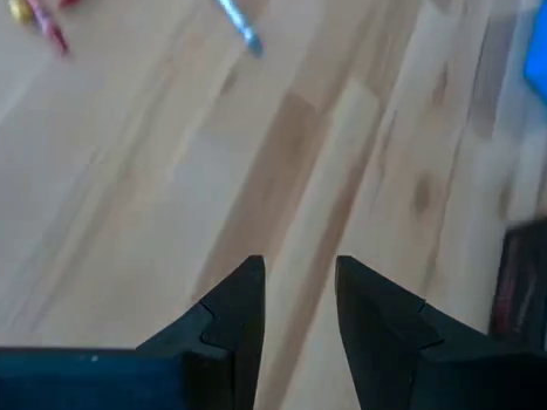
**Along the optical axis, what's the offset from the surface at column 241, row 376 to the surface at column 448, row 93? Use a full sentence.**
Compared with the surface at column 241, row 376, the surface at column 448, row 93 is farther from the lens by 31.5 centimeters.

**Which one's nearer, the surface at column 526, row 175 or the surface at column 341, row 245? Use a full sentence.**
Of the surface at column 526, row 175 and the surface at column 341, row 245, the lower depth value goes to the surface at column 341, row 245.

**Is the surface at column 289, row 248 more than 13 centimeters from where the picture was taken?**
Yes.

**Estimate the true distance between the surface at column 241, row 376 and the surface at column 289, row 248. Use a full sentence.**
The actual distance between the surface at column 241, row 376 and the surface at column 289, row 248 is close to 20.5 centimeters.

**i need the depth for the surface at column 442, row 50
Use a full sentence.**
The camera sees the surface at column 442, row 50 at a depth of 38.3 centimeters.

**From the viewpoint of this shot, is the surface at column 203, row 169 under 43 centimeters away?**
Yes.

